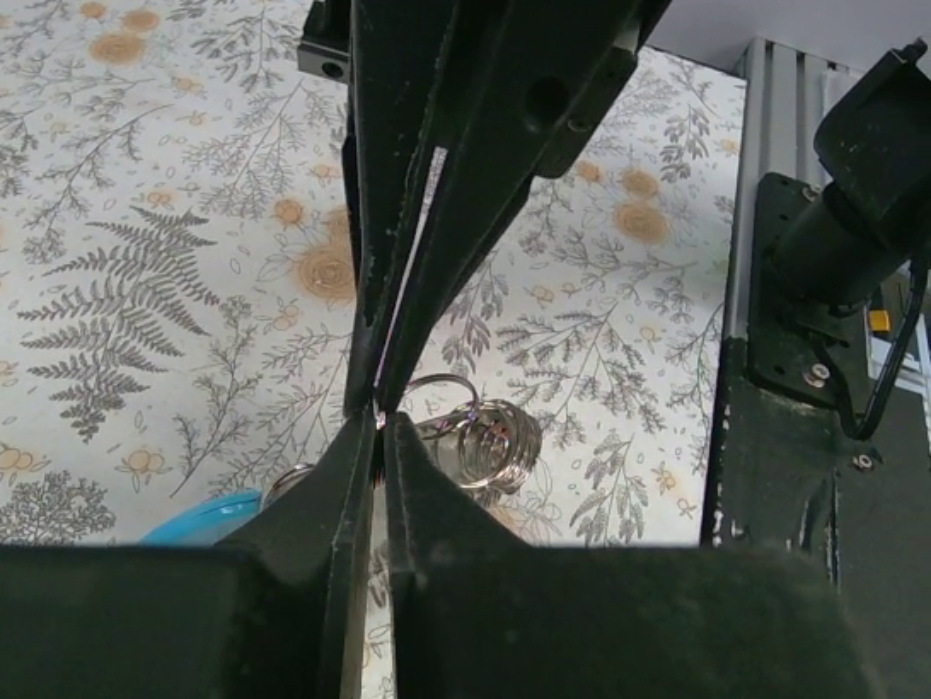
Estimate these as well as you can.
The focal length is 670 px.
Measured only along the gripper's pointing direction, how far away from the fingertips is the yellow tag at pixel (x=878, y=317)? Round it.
0.21 m
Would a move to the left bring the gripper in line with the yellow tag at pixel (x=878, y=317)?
No
